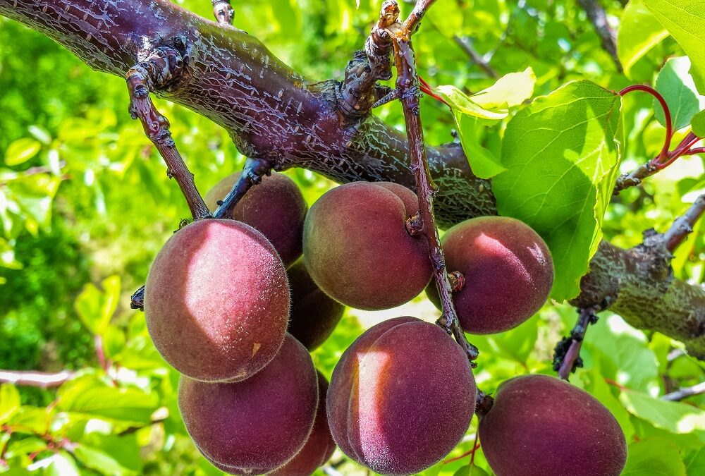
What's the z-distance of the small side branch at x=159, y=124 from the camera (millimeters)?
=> 196mm
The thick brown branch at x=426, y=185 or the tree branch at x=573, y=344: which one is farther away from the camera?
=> the tree branch
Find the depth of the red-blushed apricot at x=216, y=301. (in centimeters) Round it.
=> 20cm
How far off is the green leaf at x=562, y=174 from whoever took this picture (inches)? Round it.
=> 10in
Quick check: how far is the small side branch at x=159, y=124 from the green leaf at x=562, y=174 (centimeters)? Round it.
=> 14cm
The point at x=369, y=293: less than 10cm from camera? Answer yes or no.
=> no
